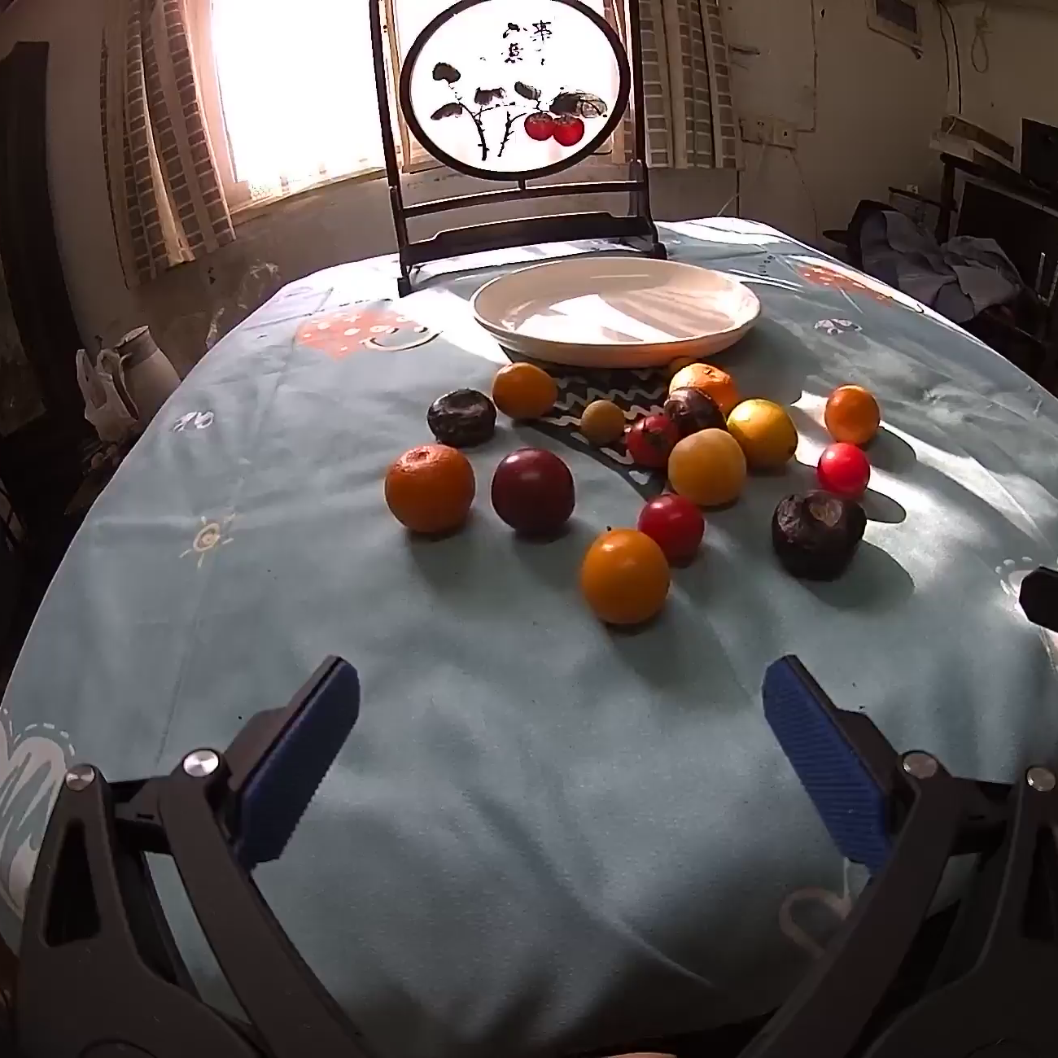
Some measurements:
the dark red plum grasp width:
39 millimeters
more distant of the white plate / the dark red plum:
the white plate
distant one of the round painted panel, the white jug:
the white jug
